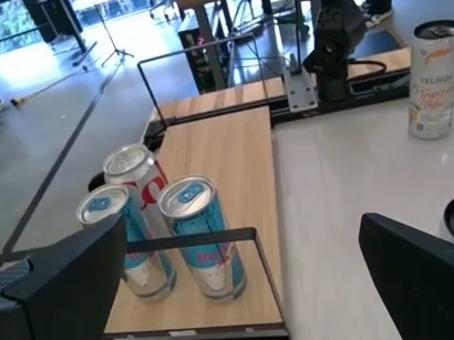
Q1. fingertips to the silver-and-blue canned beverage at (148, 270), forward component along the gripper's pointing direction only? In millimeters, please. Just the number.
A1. 214

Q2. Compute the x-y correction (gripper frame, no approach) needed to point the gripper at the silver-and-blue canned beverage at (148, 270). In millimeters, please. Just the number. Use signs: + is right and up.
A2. -74, -171

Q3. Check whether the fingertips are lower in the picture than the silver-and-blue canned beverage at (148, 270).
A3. no

